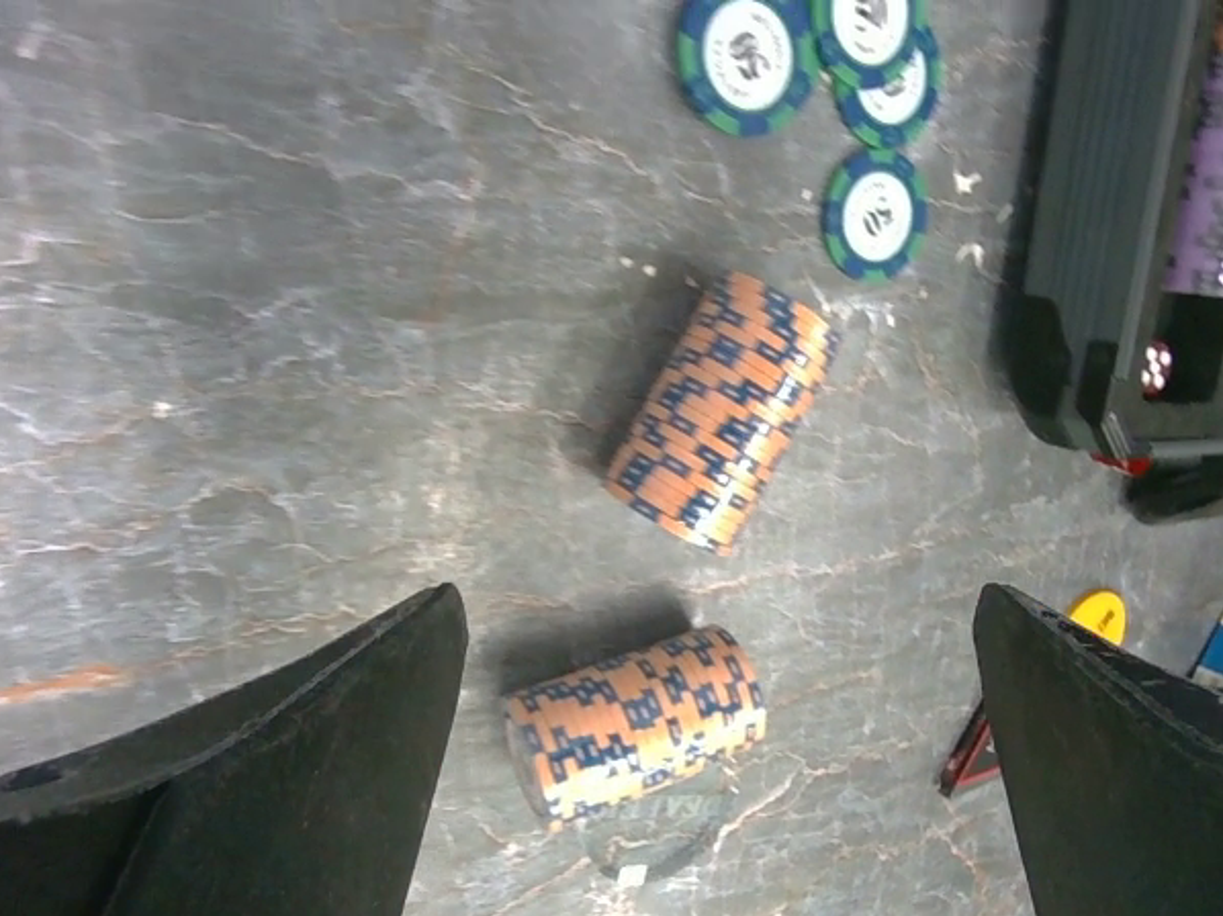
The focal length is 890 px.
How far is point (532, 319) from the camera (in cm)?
23.0
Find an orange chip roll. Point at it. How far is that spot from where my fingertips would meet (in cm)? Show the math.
Where the fingertips would meet: at (718, 604), depth ≈ 14.9 cm
Orange chip roll: at (616, 726), depth ≈ 23.9 cm
Ahead = object depth − fingertip depth = 23.9 − 14.9 = 9.0 cm
Right of the fingertips ≈ -2.9 cm
Down from the fingertips ≈ 4.4 cm
Straight-line distance = √(ahead² + right² + down²) = √(9.0² + (-2.9)² + 4.4²) = 10.4 cm
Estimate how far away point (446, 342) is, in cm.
22.0
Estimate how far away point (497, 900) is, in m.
0.28
